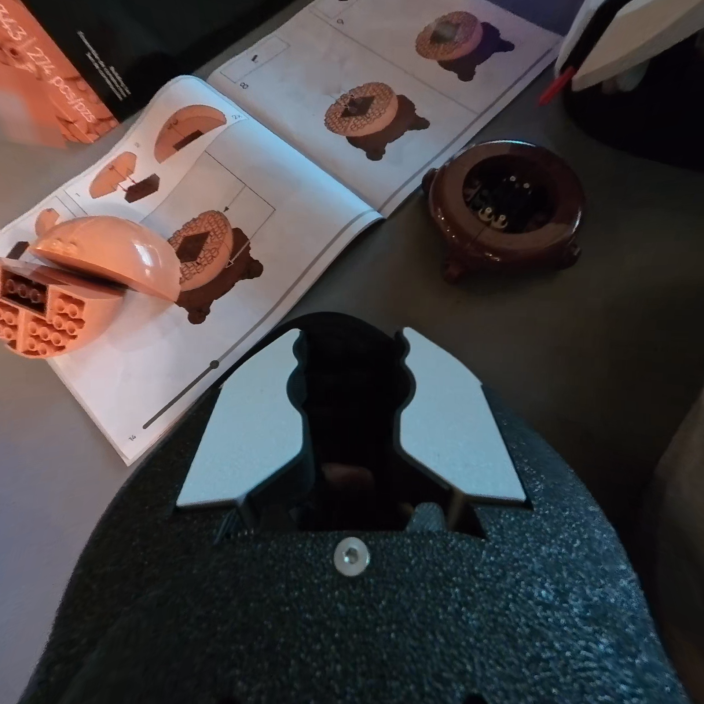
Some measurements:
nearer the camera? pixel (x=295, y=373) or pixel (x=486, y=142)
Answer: Pixel (x=295, y=373) is nearer.
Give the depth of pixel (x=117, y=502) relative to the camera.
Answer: It's about 63 millimeters away.
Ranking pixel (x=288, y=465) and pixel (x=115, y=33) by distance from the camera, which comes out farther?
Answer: Pixel (x=115, y=33) is more distant.
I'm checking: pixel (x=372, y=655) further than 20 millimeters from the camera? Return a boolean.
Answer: True
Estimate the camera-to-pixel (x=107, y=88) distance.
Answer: Depth: 192 millimeters.
